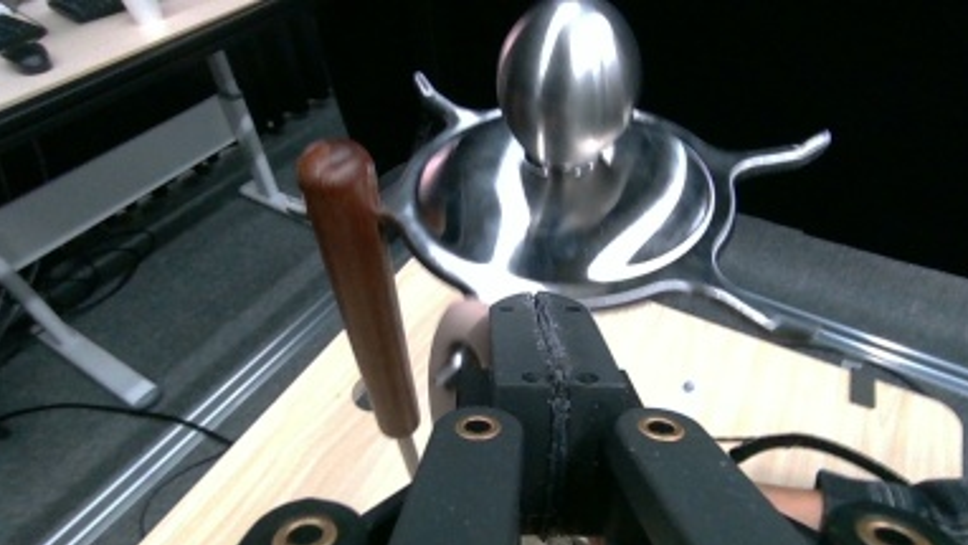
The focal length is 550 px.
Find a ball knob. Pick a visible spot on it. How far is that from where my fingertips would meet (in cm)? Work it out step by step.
Where the fingertips would meet: at (533, 340), depth: about 11.4 cm
Ball knob: at (571, 54), depth: about 10.8 cm
Forward = object depth - fingertip depth = 10.8 - 11.4 = -0.6 cm
Right of the fingertips: about 0.7 cm
Down from the fingertips: about -5.7 cm
Distance = sqrt(forward^2 + right^2 + down^2) = sqrt((-0.6)^2 + 0.7^2 + (-5.7)^2) = 5.8 cm
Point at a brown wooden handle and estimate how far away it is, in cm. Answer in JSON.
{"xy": [376, 346], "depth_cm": 17.0}
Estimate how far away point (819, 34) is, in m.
1.071
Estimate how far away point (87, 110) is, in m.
0.915
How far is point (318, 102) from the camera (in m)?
2.413
